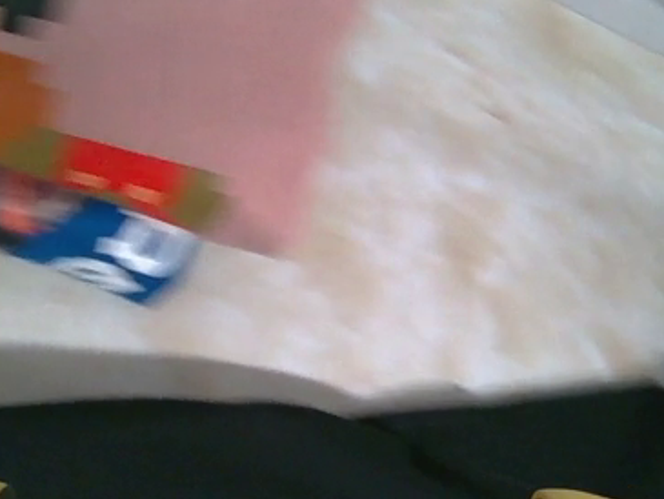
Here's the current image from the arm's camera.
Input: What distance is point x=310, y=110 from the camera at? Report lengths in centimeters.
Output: 27.8 cm or so.
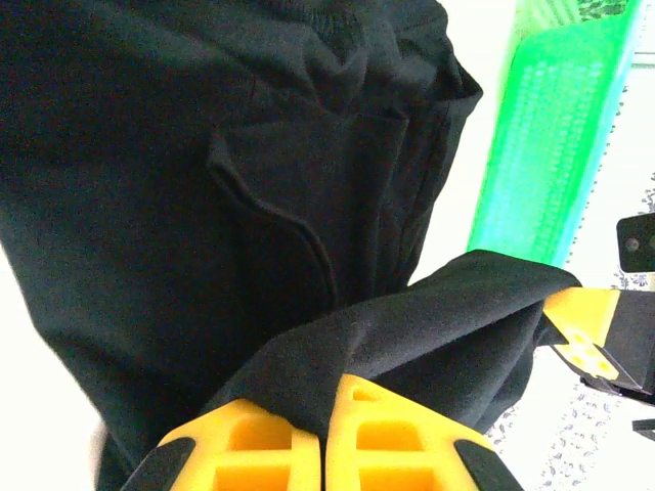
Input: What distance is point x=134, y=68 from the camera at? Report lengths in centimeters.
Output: 12.6 cm or so.
